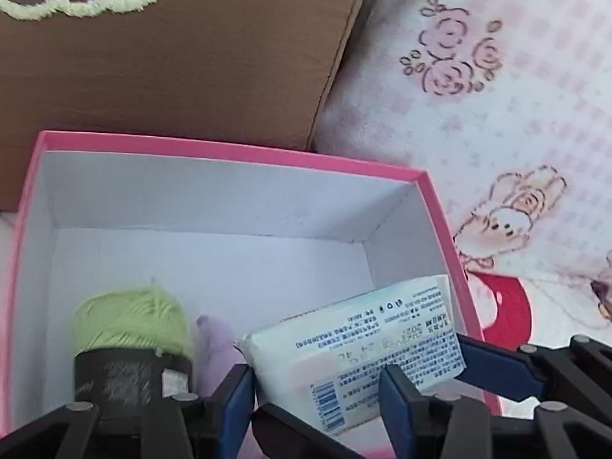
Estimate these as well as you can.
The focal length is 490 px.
Horizontal centring requires the green yarn ball at x=132, y=316 to move toward the right.
Relative to the green yarn ball at x=132, y=316, the white printed tissue packet at x=375, y=335 is on the right in the image.
The white printed tissue packet at x=375, y=335, as compared with the open pink box at x=218, y=148, is found further to the right in the image.
Pushing the open pink box at x=218, y=148 to the white printed tissue packet at x=375, y=335 moves it, in depth from the camera, closer
